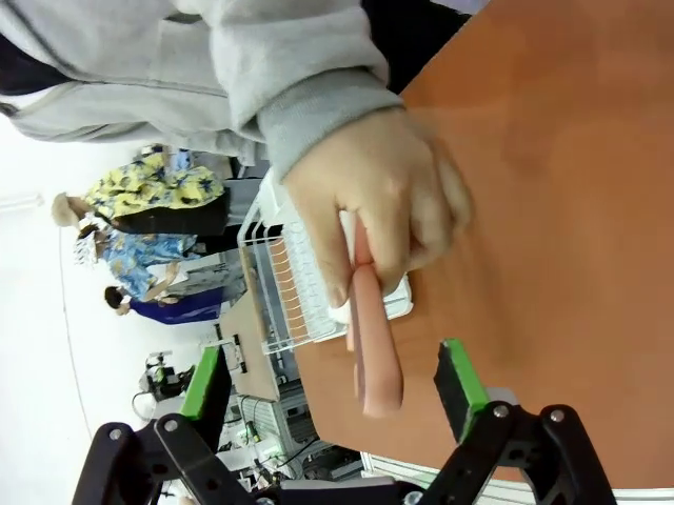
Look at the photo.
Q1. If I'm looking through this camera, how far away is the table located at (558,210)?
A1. 36 centimetres or so.

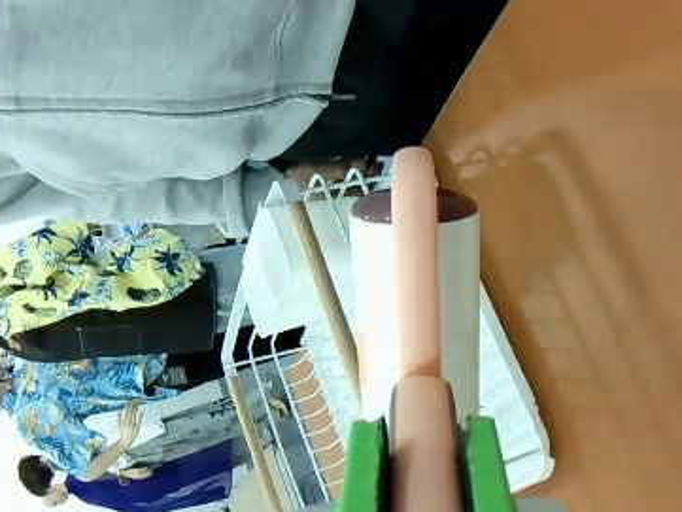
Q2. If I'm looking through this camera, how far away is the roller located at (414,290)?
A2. 19 centimetres or so.

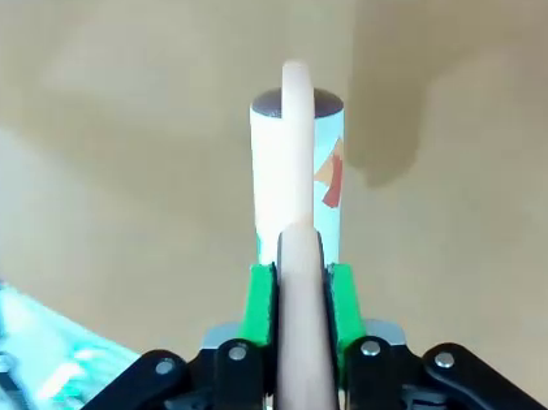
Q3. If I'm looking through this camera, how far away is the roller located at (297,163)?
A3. 20 centimetres or so.

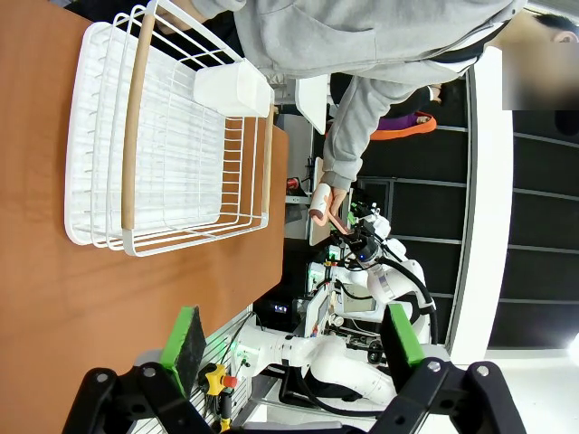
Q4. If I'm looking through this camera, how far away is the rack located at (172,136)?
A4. 57 centimetres or so.

